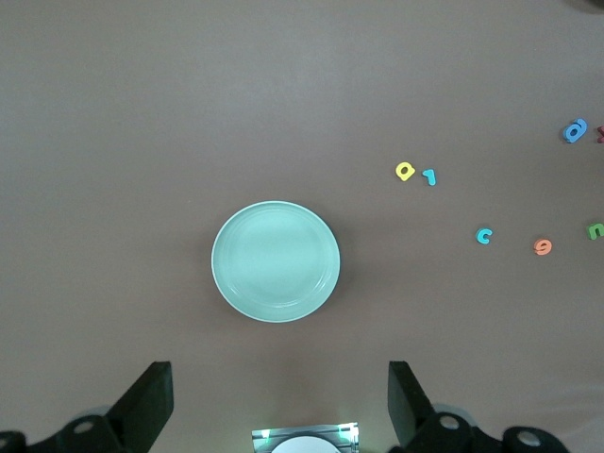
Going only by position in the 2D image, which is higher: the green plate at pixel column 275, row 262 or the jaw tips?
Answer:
the green plate at pixel column 275, row 262
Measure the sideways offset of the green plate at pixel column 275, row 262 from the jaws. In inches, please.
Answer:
1.5 in to the left
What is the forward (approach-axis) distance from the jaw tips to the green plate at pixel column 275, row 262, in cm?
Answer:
41.9 cm
